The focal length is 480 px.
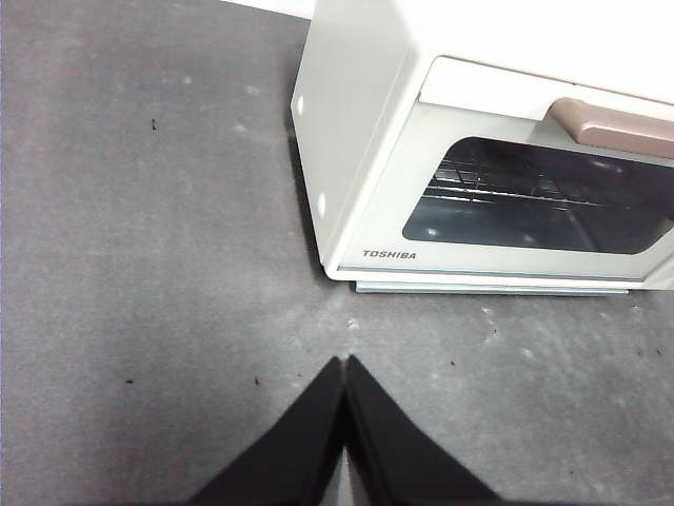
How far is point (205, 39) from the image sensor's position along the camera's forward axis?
1.817 ft

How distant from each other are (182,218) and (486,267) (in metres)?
0.239

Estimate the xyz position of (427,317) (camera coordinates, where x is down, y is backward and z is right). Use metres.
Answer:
(0.051, -0.379, 0.065)

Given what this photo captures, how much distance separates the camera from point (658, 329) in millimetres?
454

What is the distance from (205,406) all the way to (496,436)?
0.637 ft

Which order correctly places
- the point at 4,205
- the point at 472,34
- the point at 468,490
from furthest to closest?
the point at 4,205, the point at 472,34, the point at 468,490

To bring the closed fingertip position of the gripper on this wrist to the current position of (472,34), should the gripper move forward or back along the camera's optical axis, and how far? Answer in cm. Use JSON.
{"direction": "forward", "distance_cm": 9.6}

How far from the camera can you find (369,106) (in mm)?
268

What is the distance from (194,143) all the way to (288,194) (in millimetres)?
97

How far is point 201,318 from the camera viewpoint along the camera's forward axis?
1.052 ft

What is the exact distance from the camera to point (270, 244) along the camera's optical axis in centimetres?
38.1

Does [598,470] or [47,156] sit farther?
[47,156]

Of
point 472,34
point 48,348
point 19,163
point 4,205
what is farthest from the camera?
point 19,163

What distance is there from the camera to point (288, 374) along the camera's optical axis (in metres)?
0.313

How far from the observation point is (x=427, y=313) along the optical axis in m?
0.383

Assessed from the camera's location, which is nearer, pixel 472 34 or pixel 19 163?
pixel 472 34

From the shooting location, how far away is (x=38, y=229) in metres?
0.329

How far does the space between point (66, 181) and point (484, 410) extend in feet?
1.151

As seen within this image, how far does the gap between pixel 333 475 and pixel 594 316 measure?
410 mm

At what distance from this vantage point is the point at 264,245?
14.94 inches

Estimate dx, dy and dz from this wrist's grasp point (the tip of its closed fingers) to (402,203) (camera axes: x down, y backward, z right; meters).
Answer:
(-0.060, -0.172, 0.035)

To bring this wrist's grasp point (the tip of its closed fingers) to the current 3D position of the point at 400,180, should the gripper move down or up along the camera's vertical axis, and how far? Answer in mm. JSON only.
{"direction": "up", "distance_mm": 72}

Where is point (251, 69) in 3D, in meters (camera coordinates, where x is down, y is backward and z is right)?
(-0.209, -0.542, -0.106)

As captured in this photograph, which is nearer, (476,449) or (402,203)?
(402,203)

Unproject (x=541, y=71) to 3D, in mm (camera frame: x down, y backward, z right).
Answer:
(-88, -232, 95)

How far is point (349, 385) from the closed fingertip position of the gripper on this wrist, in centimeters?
2.1

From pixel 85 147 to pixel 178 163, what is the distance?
0.072m
